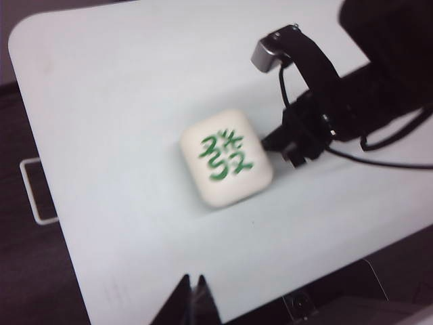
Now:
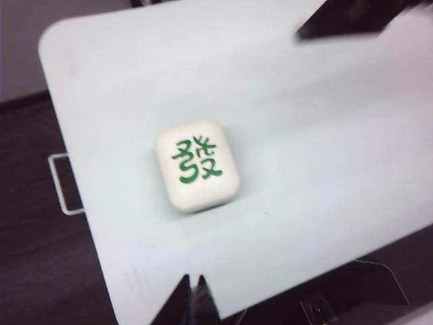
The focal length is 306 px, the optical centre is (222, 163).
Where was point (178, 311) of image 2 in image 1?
on the gripper
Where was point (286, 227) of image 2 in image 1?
[272, 237]
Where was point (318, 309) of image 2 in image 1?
[300, 304]
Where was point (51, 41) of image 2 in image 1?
[21, 36]
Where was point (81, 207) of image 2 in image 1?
[56, 216]
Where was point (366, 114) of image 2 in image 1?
hidden
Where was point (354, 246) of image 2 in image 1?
[339, 256]
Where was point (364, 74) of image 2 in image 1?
hidden
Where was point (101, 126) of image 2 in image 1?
[77, 131]
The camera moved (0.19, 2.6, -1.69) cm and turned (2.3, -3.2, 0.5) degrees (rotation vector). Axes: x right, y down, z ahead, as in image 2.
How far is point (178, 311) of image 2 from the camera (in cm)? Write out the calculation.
Match in image 1: it moves with the camera, so can't triangulate
Depth by eye ≈ 7.9 cm
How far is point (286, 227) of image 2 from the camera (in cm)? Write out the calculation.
Match in image 1: (272, 237)
Lens distortion: small
Corrected for the turn = (272, 237) rotated by (-2.3, 3.2, -0.5) degrees = (291, 251)
Shift in y = 251 − 227 = 24 px
Pixels from centre = 251 − 163 = 88 px
Depth = (focal length × move down − pixels from centre × move ahead) ÷ shift = (306 × 2.6 − 88 × (-1.69)) ÷ 24 = (795.6 − (-148.72)) ÷ 24 = 944.32 ÷ 24 = 39.3 cm
